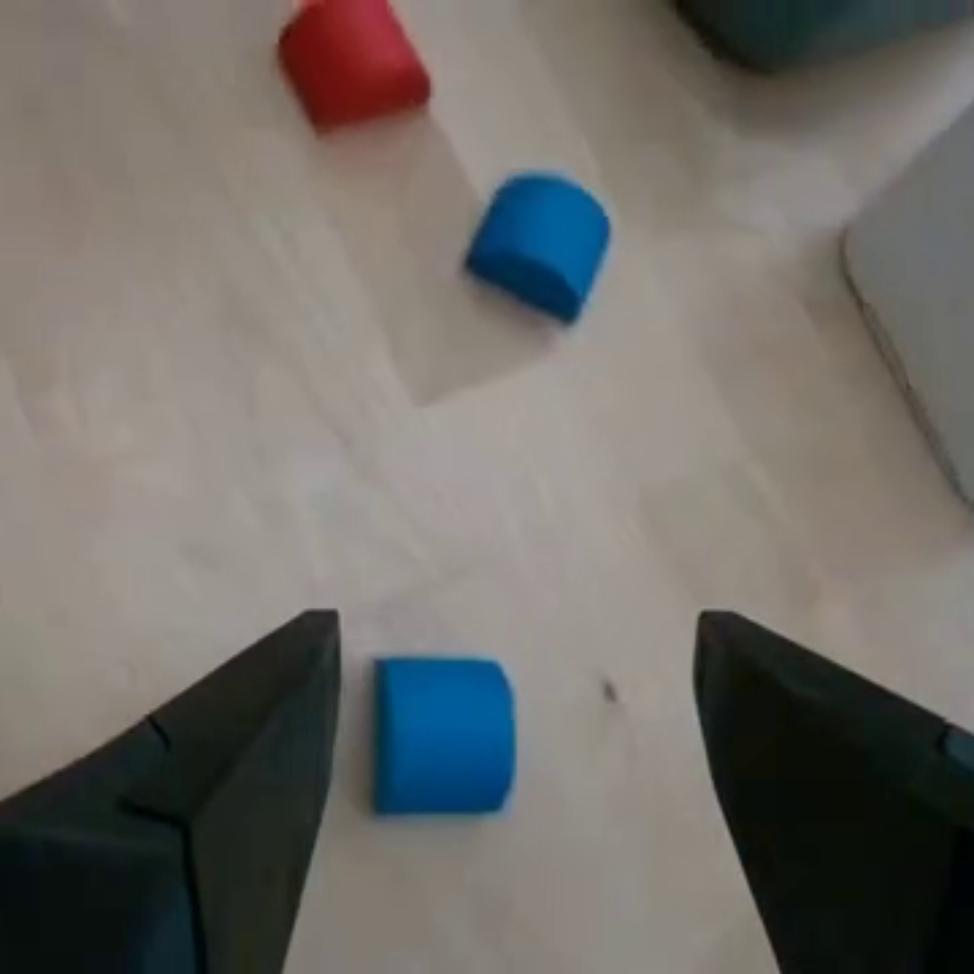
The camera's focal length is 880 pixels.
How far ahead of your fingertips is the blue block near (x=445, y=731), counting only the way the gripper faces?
Approx. 6.9 centimeters

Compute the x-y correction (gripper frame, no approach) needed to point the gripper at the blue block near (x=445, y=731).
0.8 centimeters left; 6.4 centimeters down

